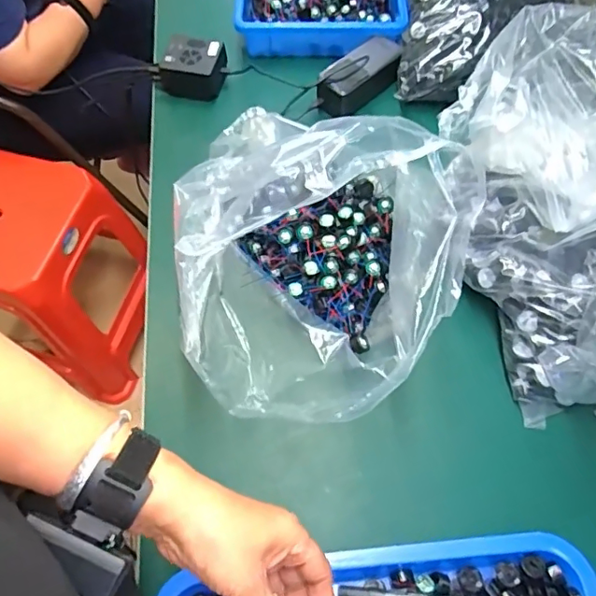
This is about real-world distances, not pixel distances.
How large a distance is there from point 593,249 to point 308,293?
279mm

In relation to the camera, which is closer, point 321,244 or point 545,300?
point 545,300

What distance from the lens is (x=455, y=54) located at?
0.697 metres

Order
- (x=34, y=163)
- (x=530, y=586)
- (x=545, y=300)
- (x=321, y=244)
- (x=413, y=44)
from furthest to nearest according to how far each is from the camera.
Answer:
1. (x=34, y=163)
2. (x=413, y=44)
3. (x=321, y=244)
4. (x=545, y=300)
5. (x=530, y=586)

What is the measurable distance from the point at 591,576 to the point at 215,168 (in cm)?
54.4

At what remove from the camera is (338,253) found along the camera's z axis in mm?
570

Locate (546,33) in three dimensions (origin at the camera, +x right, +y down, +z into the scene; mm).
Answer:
(263, -281, 565)

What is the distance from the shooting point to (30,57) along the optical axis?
0.924 meters

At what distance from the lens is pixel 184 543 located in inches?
12.53

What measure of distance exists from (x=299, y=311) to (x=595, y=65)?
1.313 ft

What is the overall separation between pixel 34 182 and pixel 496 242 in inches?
34.76

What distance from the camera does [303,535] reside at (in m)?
0.353

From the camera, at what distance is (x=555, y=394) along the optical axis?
544 millimetres

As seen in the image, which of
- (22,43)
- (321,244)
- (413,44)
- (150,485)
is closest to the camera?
(150,485)

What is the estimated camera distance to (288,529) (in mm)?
347

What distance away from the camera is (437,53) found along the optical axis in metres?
0.703

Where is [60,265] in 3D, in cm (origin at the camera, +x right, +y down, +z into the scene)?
(-44.3, -6.0, 99.0)

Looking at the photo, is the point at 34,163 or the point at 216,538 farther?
the point at 34,163

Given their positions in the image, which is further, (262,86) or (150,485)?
(262,86)

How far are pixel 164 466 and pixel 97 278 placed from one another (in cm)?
124.0

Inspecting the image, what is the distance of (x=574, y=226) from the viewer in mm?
483

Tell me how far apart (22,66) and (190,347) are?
0.734m

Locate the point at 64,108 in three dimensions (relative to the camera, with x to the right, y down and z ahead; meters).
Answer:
(-0.448, -0.364, 1.023)
